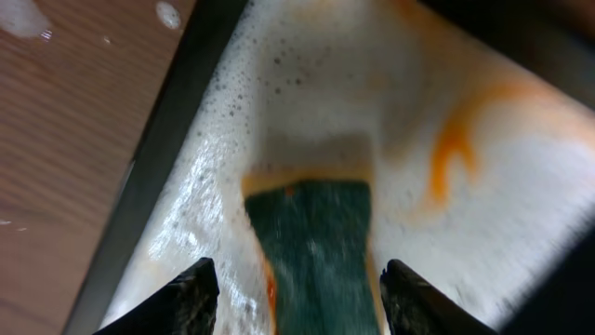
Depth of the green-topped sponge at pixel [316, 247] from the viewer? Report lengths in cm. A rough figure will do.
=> 14 cm
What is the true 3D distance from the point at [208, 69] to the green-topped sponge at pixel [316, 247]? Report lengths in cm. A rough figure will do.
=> 9 cm
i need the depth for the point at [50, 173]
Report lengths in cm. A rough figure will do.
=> 15 cm
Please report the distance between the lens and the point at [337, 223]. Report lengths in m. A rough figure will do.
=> 0.14 m
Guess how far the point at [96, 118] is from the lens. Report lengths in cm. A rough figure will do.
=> 14 cm
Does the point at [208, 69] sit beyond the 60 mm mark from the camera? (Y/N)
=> Y
